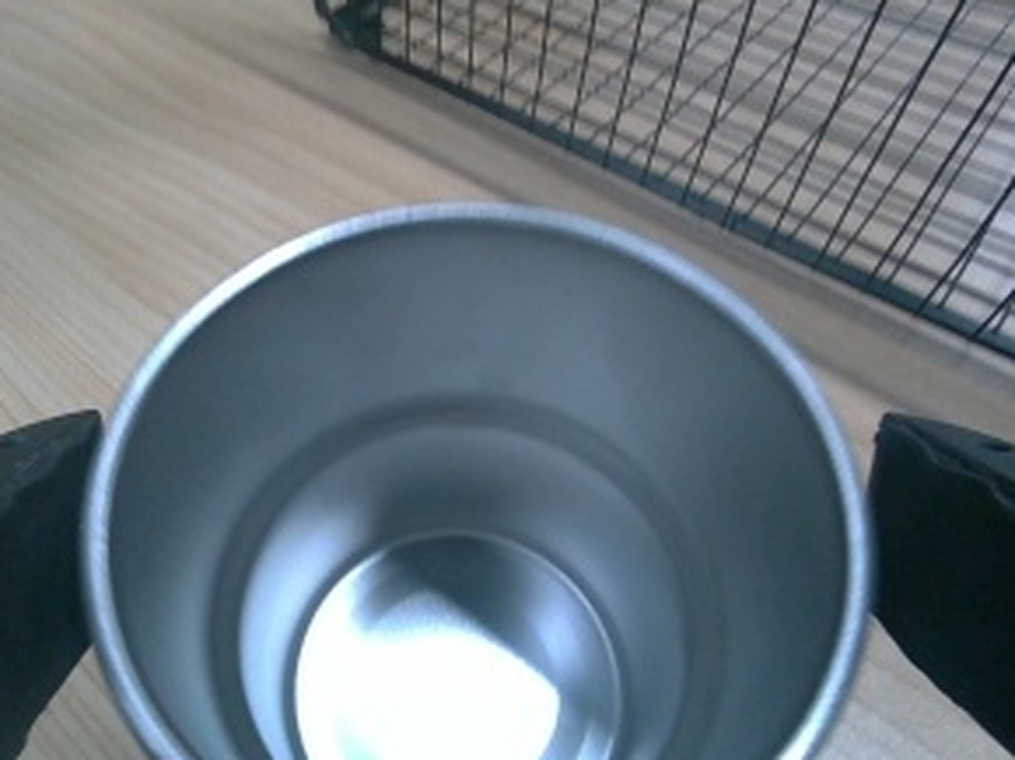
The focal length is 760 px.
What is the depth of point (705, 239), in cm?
21.3
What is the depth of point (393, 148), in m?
0.24
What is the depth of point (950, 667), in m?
0.07
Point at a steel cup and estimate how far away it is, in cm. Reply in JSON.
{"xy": [463, 499], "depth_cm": 11.2}
